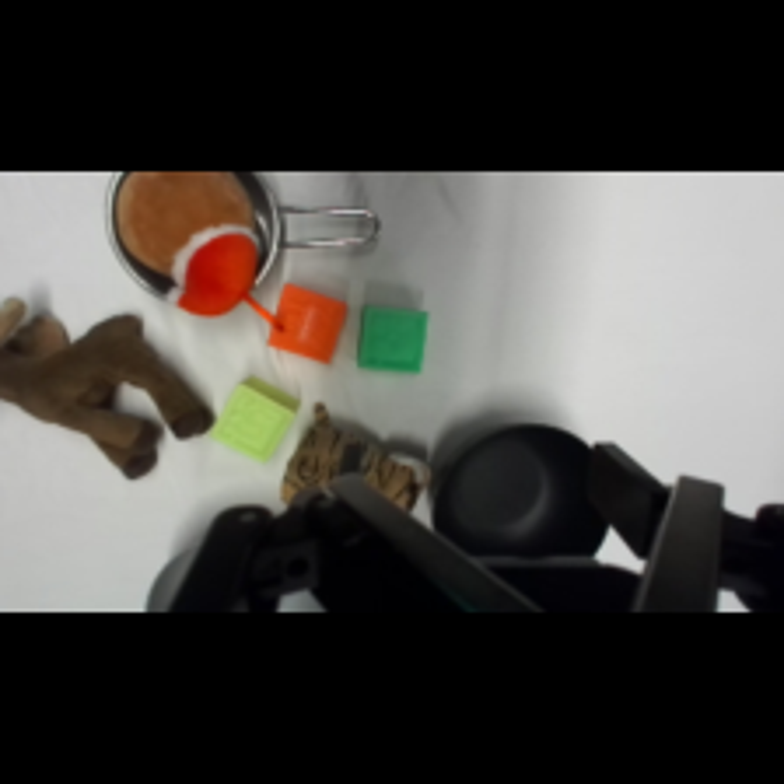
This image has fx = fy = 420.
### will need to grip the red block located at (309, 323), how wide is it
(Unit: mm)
52 millimeters

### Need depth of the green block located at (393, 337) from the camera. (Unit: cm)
38.2 centimeters

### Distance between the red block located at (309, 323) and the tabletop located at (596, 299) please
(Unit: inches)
11.4 inches

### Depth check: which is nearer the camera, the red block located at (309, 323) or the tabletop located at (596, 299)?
the red block

